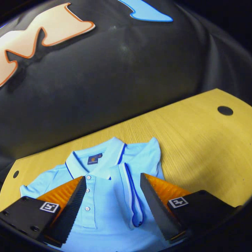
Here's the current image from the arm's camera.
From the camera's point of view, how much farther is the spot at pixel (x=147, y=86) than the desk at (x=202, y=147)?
Around 0.110m deeper.
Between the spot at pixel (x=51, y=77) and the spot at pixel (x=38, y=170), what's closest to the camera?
It's the spot at pixel (x=51, y=77).
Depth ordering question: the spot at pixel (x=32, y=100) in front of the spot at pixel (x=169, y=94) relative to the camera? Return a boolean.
True
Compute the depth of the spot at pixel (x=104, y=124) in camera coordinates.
Estimated at 0.346m.
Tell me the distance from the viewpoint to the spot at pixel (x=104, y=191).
The spot at pixel (x=104, y=191) sits about 0.175m away.
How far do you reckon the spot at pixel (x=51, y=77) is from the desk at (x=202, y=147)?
It's about 0.403m.
